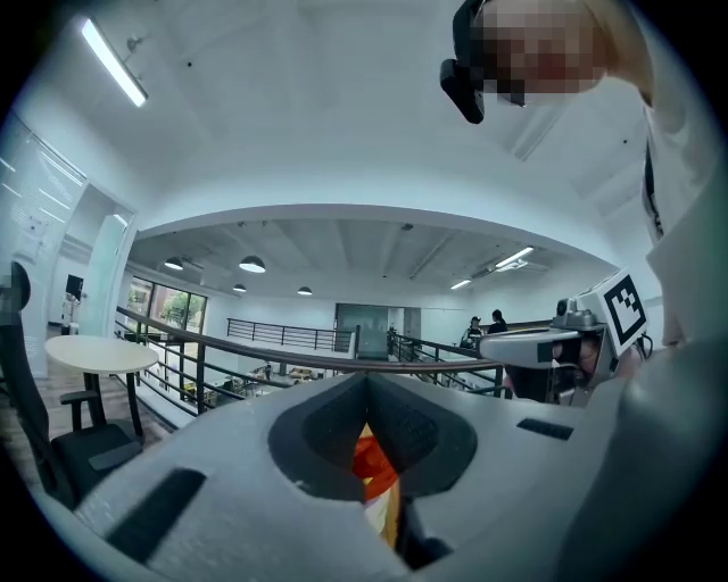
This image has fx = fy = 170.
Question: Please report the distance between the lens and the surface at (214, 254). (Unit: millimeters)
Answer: 4825 millimeters

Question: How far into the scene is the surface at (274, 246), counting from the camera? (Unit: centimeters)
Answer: 498.4 centimeters

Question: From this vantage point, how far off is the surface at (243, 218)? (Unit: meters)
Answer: 1.443 meters

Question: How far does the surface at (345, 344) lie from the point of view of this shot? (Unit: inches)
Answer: 257.5 inches

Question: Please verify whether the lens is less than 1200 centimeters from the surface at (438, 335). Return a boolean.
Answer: True

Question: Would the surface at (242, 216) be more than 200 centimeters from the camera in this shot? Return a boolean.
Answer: False

